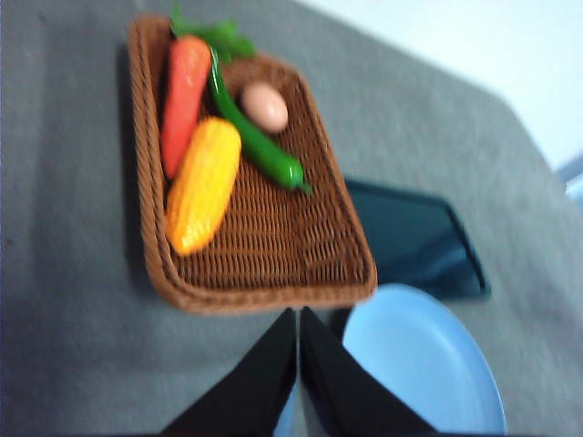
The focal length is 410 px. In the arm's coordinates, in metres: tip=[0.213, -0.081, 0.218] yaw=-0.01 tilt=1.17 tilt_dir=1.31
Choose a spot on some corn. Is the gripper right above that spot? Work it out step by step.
Corn: pixel (199, 195)
Spot straight below the gripper: below the image
Offset right in the image ≈ -0.011 m
Offset up in the image ≈ 0.172 m
Image right, in the arm's axes = (cos(yaw), sin(yaw)) = (cos(-0.01), sin(-0.01)) = (1.000, -0.010)
Image up, in the arm's axes = (-sin(yaw), cos(yaw)) = (0.010, 1.000)
Move = offset right × image right + offset up × image up = -0.011 × (1.000, -0.010) + 0.172 × (0.010, 1.000) = (-0.009, 0.172) m
New position = tip + move = (0.213, -0.081) + (-0.009, 0.172) = (0.204, 0.091) m
Length of the move = √((-0.009)² + 0.172²) = 0.172 m
Lined up (within 0.02 m)? 0.172 ≥ 0.02, so no
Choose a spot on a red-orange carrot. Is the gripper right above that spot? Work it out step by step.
Red-orange carrot: pixel (189, 63)
Spot straight below the gripper: below the image
Offset right in the image ≈ -0.050 m
Offset up in the image ≈ 0.307 m
Image right, in the arm's axes = (cos(yaw), sin(yaw)) = (cos(-0.01), sin(-0.01)) = (1.000, -0.010)
Image up, in the arm's axes = (-sin(yaw), cos(yaw)) = (0.010, 1.000)
Move = offset right × image right + offset up × image up = -0.050 × (1.000, -0.010) + 0.307 × (0.010, 1.000) = (-0.047, 0.307) m
New position = tip + move = (0.213, -0.081) + (-0.047, 0.307) = (0.166, 0.226) m
Length of the move = √((-0.047)² + 0.307²) = 0.311 m
Lined up (within 0.02 m)? 0.311 ≥ 0.02, so no
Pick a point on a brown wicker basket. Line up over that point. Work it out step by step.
Brown wicker basket: pixel (284, 249)
Spot straight below the gripper: below the image
Offset right in the image ≈ 0.091 m
Offset up in the image ≈ 0.189 m
Image right, in the arm's axes = (cos(yaw), sin(yaw)) = (cos(-0.01), sin(-0.01)) = (1.000, -0.010)
Image up, in the arm's axes = (-sin(yaw), cos(yaw)) = (0.010, 1.000)
Move = offset right × image right + offset up × image up = 0.091 × (1.000, -0.010) + 0.189 × (0.010, 1.000) = (0.093, 0.188) m
New position = tip + move = (0.213, -0.081) + (0.093, 0.188) = (0.306, 0.107) m
Length of the move = √(0.093² + 0.188²) = 0.210 m
Lined up already (within 0.02 m)? 0.210 ≥ 0.02, so no
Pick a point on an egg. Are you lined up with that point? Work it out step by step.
Egg: pixel (264, 105)
Spot straight below the gripper: below the image
Offset right in the image ≈ 0.037 m
Offset up in the image ≈ 0.334 m
Image right, in the arm's axes = (cos(yaw), sin(yaw)) = (cos(-0.01), sin(-0.01)) = (1.000, -0.010)
Image up, in the arm's axes = (-sin(yaw), cos(yaw)) = (0.010, 1.000)
Move = offset right × image right + offset up × image up = 0.037 × (1.000, -0.010) + 0.334 × (0.010, 1.000) = (0.040, 0.334) m
New position = tip + move = (0.213, -0.081) + (0.040, 0.334) = (0.253, 0.253) m
Length of the move = √(0.040² + 0.334²) = 0.336 m
Lined up (within 0.02 m)? 0.336 ≥ 0.02, so no
